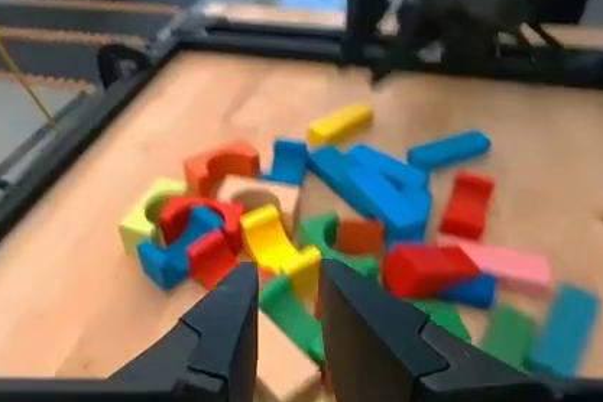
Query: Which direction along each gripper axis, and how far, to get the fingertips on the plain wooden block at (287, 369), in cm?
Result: 1.3 to the right, 11.5 down and 11.5 forward
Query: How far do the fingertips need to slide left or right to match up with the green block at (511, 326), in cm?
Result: 15.4 to the right
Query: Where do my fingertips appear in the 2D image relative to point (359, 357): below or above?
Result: above
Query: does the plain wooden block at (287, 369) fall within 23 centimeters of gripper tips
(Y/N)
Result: Y
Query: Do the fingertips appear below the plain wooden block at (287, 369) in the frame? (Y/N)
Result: N
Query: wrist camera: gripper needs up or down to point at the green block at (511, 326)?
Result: down
